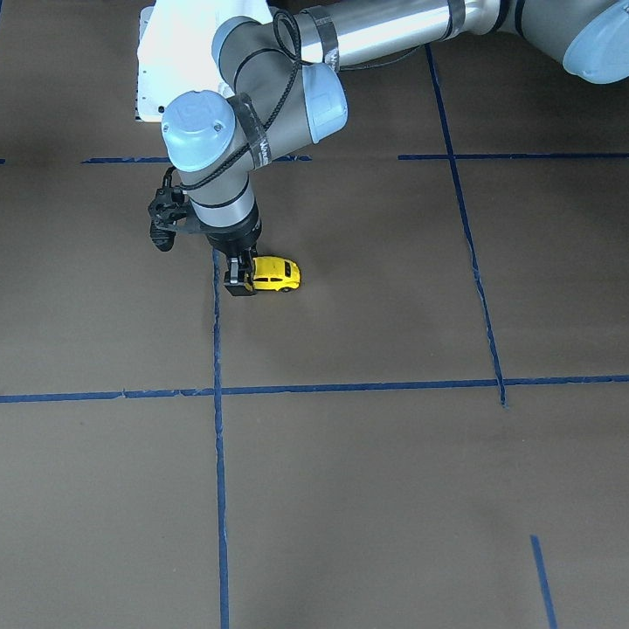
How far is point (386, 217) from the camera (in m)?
0.966
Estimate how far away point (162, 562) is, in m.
0.742
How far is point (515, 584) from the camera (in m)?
0.745
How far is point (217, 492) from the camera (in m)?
0.779
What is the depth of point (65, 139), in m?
1.007
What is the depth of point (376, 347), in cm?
87.3
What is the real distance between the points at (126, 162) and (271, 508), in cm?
59.0
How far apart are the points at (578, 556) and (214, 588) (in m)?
0.460
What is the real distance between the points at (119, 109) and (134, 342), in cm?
42.9
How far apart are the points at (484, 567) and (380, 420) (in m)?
0.218
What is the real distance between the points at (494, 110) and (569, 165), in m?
0.161
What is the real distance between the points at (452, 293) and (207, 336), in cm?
37.7
